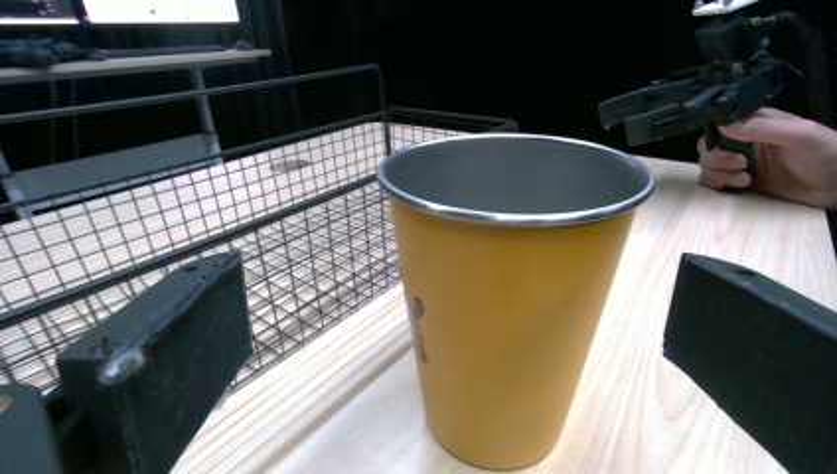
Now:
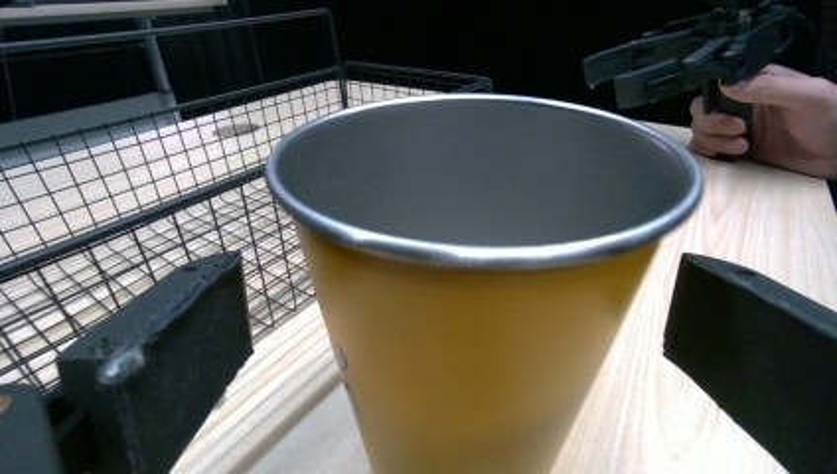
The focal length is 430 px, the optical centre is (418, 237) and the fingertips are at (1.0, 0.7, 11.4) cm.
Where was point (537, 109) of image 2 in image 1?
[553, 145]
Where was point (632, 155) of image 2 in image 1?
[616, 172]
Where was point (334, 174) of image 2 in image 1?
[411, 187]
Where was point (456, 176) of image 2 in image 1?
[490, 192]
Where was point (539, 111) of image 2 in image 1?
[554, 146]
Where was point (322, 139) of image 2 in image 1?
[402, 163]
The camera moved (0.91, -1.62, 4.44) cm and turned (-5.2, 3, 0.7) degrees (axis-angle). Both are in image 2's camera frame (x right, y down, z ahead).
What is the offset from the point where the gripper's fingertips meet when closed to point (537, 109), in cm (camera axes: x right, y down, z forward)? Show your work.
Same point in image 1: (553, 145)
Lens distortion: small
Without the rotation = (553, 145) rotated by (5.2, -3, -0.7) degrees = (530, 103)
Parallax in x = 530 - 537 = -7 px, too small to triangulate
Depth ≈ 11.8 cm
Right of the camera = (x - centre x) · depth / focal length = (537 - 418) · 11.8 / 430 = 3.3 cm
Down from the camera = (y - centre y) · depth / focal length = (109 - 237) · 11.8 / 430 = -3.5 cm
From the fingertips = (right, down, depth) - fingertips = (3.3, -3.5, 11.8) - (1.0, 0.7, 11.4) = (2.3, -4.2, 0.4) cm
Is that point where the fingertips would close? no
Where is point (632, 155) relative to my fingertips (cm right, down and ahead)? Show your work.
Same point in image 1: (616, 172)
Lens distortion: small
Without the rotation = (616, 172) rotated by (5.2, -3, -0.7) degrees = (592, 131)
Parallax in x = 592 - 632 = -40 px
Pixels from centre = 592 - 418 = 174 px
Depth = (focal length · move right - pixels from centre · move ahead) / parallax = (430 · 0.91 - 174 · 4.44) / (-40) = (391.3 - 772.56) / (-40) = -381.26 / (-40) = 9.5 cm
Right of the camera = (x - centre x) · depth / focal length = (632 - 418) · 9.5 / 430 = 4.7 cm
Down from the camera = (y - centre y) · depth / focal length = (155 - 237) · 9.5 / 430 = -1.8 cm
From the fingertips = (right, down, depth) - fingertips = (4.7, -1.8, 9.5) - (1.0, 0.7, 11.4) = (3.7, -2.5, -1.9) cm
Is that point where the fingertips would close? no
